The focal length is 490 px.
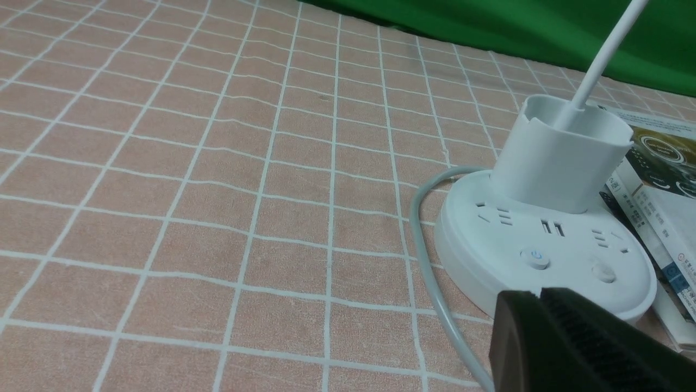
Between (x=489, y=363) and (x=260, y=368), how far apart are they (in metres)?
0.118

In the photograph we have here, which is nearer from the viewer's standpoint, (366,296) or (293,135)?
(366,296)

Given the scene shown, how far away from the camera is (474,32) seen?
0.619 meters

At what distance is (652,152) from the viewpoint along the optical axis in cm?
41.7

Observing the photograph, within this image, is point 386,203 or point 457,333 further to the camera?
point 386,203

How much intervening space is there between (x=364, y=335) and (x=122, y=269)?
0.132 m

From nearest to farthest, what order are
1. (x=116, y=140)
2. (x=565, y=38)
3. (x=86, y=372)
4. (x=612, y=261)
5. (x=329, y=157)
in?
(x=86, y=372), (x=612, y=261), (x=116, y=140), (x=329, y=157), (x=565, y=38)

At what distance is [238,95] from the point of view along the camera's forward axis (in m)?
0.423

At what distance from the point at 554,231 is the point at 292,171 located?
0.595ft

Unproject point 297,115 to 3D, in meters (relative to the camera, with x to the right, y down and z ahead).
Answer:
(-0.045, -0.074, 0.418)

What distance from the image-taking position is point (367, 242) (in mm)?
314

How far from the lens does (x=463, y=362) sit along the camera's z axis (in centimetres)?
25.7

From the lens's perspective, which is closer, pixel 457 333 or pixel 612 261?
pixel 457 333

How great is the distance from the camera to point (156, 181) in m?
0.318

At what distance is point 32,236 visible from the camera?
0.265 metres

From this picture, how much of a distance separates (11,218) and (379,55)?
39.7 centimetres

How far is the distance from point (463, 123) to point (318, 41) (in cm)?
19.4

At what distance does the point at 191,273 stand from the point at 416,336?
0.127 meters

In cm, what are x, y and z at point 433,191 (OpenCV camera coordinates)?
(6.4, -0.8, 37.3)

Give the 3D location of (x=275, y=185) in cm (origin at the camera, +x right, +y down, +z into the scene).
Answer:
(-5.2, -1.1, 33.9)

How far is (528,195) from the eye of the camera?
1.064 feet

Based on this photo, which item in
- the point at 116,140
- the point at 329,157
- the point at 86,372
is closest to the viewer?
the point at 86,372

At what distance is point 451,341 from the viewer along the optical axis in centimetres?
26.6
